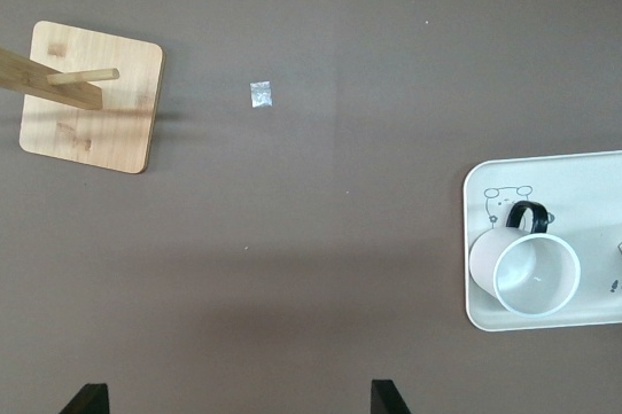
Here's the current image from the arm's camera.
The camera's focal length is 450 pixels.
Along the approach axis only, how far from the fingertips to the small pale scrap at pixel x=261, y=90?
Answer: ~392 millimetres
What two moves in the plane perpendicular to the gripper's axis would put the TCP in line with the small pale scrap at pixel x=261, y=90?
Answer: 2 millimetres left, then 191 millimetres up
